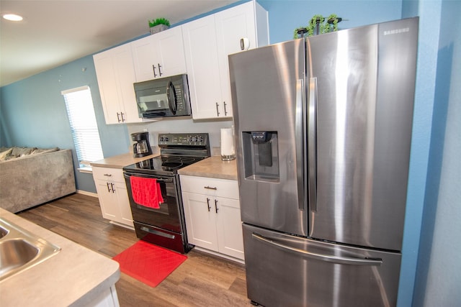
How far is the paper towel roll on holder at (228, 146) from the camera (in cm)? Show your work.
Opposite edges: (225, 128), (228, 160)
True size ≈ 35.2 cm
Size in the image = √((228 - 225)² + (160 - 128)²) = 32 px
Focal length ≈ 220 px
Depth = focal length · true size / size in the image = 220 · 35.2 / 32 = 242.0 cm
